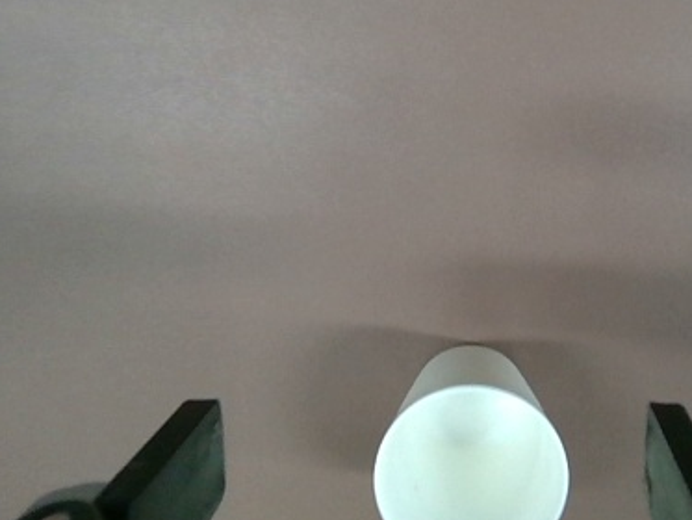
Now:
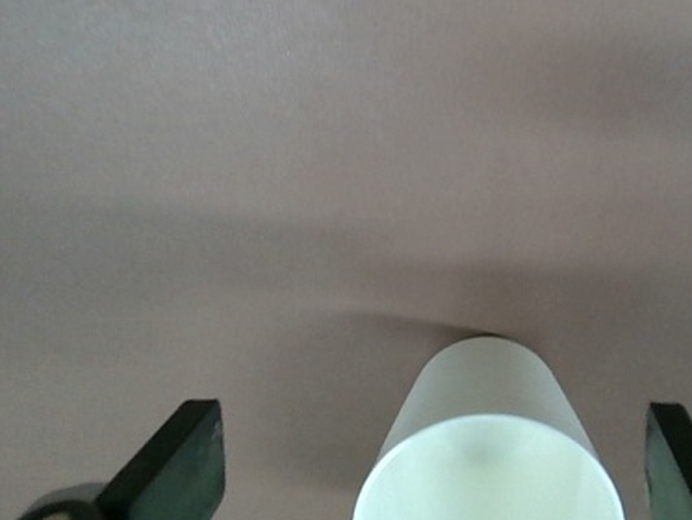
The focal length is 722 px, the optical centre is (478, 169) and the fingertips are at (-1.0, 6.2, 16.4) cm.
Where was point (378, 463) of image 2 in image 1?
[392, 424]
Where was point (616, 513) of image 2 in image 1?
[563, 472]
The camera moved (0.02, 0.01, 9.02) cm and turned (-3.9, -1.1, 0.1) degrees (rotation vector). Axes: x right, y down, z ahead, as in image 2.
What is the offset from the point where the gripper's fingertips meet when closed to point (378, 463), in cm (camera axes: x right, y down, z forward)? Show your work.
In image 1: (392, 424)
Lens distortion: small
With the camera's turn undone = (392, 424) rotated by (3.9, 1.1, -0.1) degrees = (408, 370)
Parallax in y = 370 - 463 = -93 px
Pixels from centre = 370 - 169 = 201 px
Depth = (focal length * move down - pixels from centre * move ahead) / parallax = (722 * 0.01 - 201 * 9.02) / (-93) = (7.22 - 1813.02) / (-93) = -1805.8 / (-93) = 19.4 cm
Right of the camera = (x - centre x) * depth / focal length = (378 - 478) * 19.4 / 722 = -2.7 cm
Down from the camera = (y - centre y) * depth / focal length = (463 - 169) * 19.4 / 722 = 7.9 cm
From the fingertips = (right, down, depth) - fingertips = (-2.7, 7.9, 19.4) - (-1.0, 6.2, 16.4) = (-1.7, 1.7, 3.0) cm
Between the fingers? no
